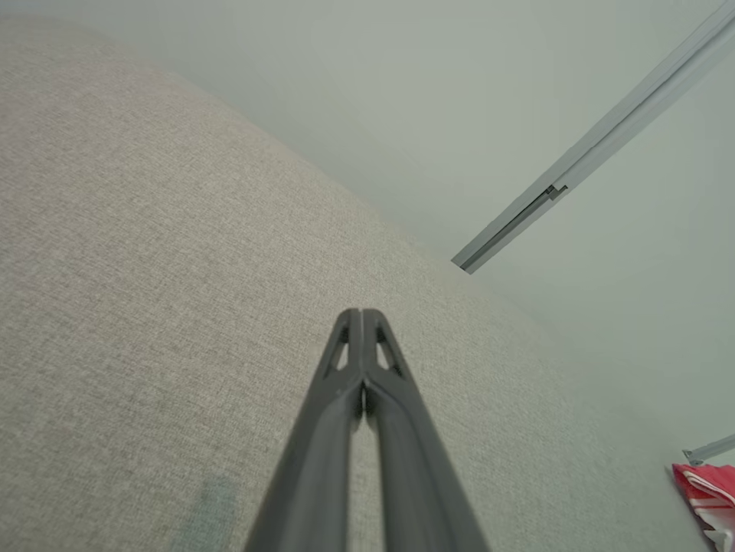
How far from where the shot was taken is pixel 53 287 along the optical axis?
0.166 meters

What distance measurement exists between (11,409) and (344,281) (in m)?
0.205

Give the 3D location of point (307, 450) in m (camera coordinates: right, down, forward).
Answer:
(-0.010, 0.029, 0.061)

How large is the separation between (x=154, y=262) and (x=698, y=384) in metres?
1.310

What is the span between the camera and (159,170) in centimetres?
25.8

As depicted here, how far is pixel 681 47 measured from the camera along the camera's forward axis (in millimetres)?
566

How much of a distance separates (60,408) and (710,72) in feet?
2.922

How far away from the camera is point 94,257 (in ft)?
0.611

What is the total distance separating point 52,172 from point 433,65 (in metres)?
0.574

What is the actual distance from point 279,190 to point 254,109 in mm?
419

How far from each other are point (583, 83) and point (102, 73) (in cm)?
66.7

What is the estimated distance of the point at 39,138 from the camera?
21.9 centimetres

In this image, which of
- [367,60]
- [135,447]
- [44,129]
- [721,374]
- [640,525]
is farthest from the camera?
[721,374]

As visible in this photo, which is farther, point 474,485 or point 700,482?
point 700,482

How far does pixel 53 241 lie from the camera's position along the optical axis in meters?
0.180

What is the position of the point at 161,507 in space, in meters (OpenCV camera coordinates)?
(-0.080, 0.090, 0.140)

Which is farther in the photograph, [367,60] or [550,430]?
[367,60]

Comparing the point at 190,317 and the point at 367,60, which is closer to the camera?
the point at 190,317

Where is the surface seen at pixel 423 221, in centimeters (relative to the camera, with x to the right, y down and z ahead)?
(11.8, -11.1, 77.4)

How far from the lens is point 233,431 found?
17.2 cm

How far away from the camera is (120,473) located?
0.139m

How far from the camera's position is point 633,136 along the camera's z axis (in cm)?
65.0

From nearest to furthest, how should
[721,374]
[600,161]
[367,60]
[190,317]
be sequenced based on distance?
[190,317]
[367,60]
[600,161]
[721,374]
